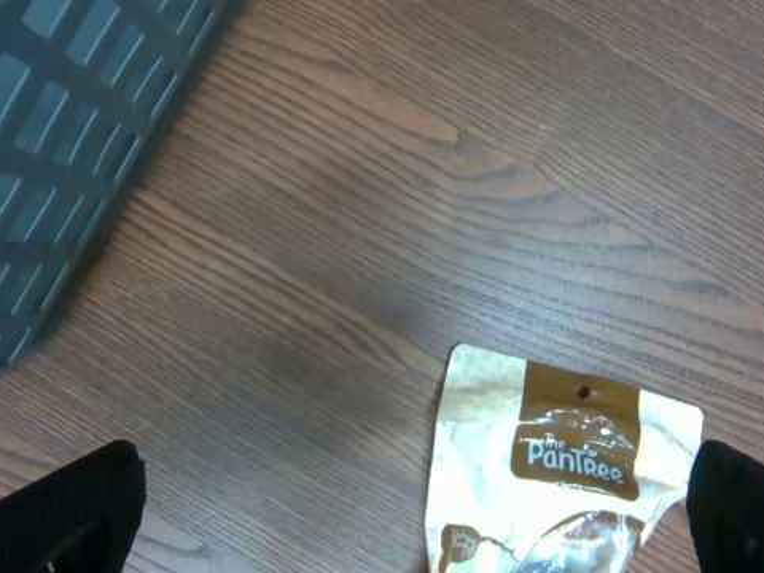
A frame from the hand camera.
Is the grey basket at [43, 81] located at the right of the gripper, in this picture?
no

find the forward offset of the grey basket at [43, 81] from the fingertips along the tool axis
113 mm

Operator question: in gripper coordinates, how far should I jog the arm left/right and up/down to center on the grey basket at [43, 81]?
121 mm to the left and 59 mm up

